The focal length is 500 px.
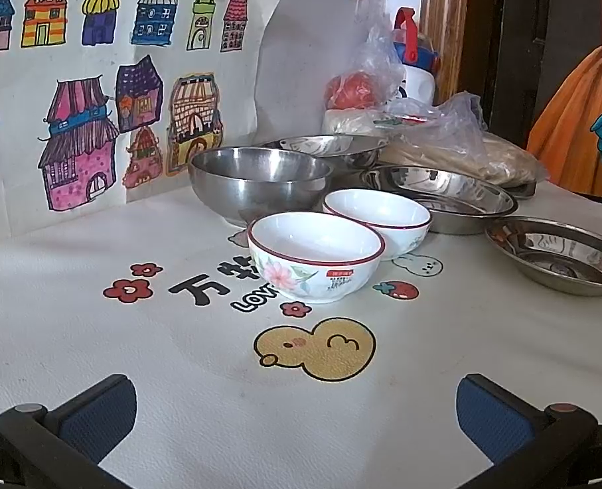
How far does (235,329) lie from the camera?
10.88 inches

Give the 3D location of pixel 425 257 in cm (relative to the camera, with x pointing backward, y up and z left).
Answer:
(-39.9, -1.1, -10.2)

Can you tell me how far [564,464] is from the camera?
0.070m

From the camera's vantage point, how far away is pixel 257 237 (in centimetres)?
32.1

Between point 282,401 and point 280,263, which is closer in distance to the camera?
point 282,401

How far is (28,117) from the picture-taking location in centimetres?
33.6

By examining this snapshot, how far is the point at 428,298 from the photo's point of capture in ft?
1.093

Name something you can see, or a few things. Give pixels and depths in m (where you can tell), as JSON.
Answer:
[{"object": "steel plate", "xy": [444, 198]}, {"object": "deep steel bowl", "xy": [259, 182], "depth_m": 0.375}]

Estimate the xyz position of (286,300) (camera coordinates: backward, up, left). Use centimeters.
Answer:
(-31.2, -3.5, 0.9)

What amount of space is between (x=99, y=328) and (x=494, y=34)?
933mm

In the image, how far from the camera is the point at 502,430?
102mm

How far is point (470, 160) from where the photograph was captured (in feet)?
1.930

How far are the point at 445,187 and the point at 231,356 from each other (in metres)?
0.352

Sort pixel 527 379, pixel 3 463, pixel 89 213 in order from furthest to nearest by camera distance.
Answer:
pixel 89 213, pixel 527 379, pixel 3 463

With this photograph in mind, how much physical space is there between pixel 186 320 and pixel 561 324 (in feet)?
0.827

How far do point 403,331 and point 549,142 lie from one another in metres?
0.888

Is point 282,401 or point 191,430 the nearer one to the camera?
point 191,430

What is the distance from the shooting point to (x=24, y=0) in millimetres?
297
